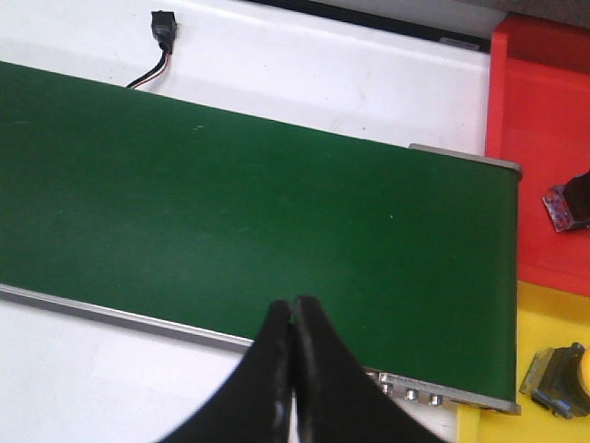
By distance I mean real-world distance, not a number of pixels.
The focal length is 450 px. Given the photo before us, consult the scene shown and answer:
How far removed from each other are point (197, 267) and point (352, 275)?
0.306ft

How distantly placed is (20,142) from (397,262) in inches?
10.02

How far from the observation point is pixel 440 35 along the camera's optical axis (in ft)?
1.472

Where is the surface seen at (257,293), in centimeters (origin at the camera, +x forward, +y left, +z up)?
(26.7, 2.0, -4.8)

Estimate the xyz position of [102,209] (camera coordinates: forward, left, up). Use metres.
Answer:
(0.283, 0.117, 0.001)

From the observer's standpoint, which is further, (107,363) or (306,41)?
(306,41)

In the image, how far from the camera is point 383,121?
405mm

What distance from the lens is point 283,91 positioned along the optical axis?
0.412 metres

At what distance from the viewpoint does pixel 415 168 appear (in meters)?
0.306

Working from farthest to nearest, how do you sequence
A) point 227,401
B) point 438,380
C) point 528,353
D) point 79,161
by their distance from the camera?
point 528,353 → point 79,161 → point 438,380 → point 227,401

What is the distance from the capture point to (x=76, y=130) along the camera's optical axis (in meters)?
0.304

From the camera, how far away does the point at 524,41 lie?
0.422 meters

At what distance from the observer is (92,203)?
284 millimetres

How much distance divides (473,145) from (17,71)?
14.25 inches

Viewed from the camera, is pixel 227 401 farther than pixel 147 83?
No

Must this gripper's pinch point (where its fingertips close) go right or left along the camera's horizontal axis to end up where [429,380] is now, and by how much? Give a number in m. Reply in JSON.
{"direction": "right", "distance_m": 0.073}

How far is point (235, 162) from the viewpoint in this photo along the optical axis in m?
0.301

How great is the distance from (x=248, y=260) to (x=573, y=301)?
234 mm

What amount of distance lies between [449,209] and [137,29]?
33.1cm

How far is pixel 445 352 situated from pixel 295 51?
11.85 inches

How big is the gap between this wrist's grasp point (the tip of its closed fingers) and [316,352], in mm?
31

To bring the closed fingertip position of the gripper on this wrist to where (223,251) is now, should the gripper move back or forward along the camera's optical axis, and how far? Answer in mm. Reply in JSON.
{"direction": "forward", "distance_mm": 160}

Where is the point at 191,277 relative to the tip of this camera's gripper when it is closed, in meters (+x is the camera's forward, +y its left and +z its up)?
(0.153, 0.063, -0.007)

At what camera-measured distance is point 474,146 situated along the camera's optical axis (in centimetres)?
39.9

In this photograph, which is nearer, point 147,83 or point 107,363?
point 107,363

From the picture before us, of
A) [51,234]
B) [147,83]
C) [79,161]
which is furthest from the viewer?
[147,83]

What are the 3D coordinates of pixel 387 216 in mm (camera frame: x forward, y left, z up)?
(291, -61, -4)
